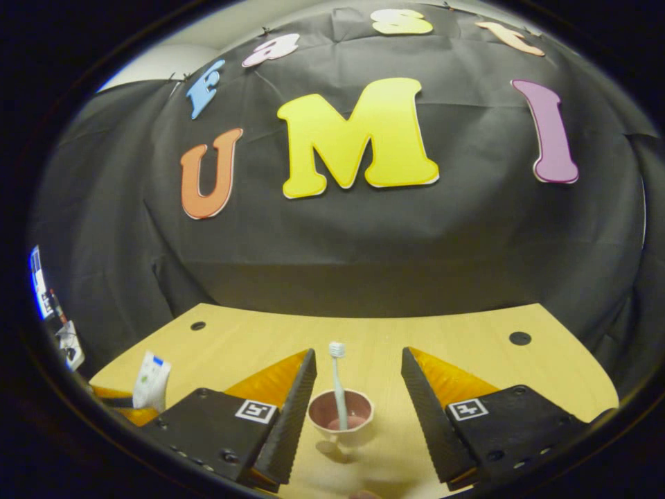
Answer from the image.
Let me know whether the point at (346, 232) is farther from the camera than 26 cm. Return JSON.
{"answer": true}
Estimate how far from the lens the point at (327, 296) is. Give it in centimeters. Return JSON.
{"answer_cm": 51.7}
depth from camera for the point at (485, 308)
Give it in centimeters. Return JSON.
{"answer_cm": 41.8}
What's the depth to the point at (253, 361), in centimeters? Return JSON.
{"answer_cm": 37.8}
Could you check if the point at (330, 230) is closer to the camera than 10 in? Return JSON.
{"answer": false}
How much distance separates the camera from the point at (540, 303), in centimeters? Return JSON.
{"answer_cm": 37.1}
